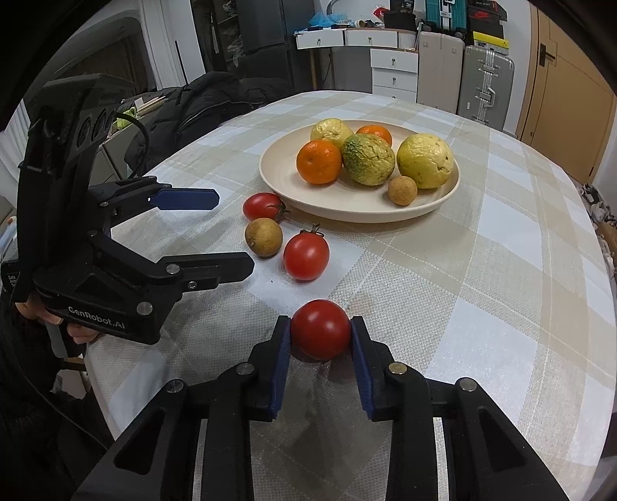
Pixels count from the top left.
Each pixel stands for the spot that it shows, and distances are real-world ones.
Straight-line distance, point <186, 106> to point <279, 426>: 87 centimeters.
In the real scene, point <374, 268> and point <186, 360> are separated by 14 centimeters, point to point.
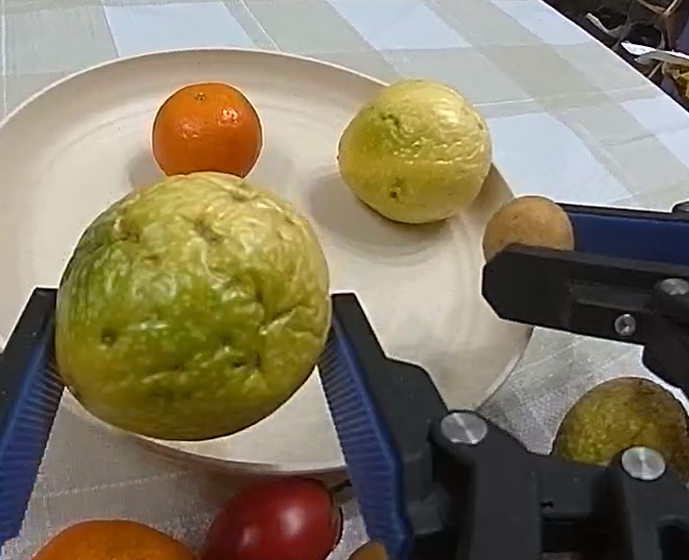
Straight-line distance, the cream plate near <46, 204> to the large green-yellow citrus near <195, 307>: 15 centimeters.
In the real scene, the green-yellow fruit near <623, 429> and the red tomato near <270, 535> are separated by 10 centimeters, point to point.
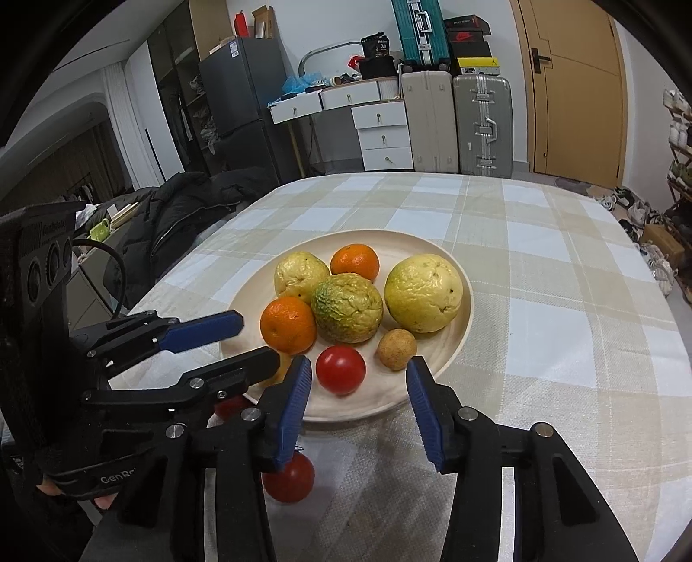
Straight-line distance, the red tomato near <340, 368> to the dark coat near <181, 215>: 74 centimeters.
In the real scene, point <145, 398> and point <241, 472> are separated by 6 centimeters, point to point.
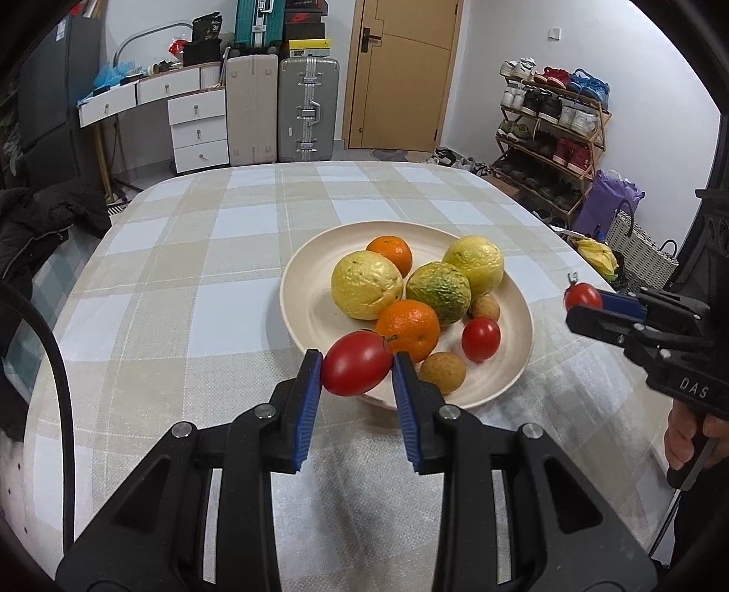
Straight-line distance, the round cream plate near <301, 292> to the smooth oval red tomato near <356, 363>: 11 centimeters.
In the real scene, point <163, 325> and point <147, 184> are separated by 238 centimeters, point to point.
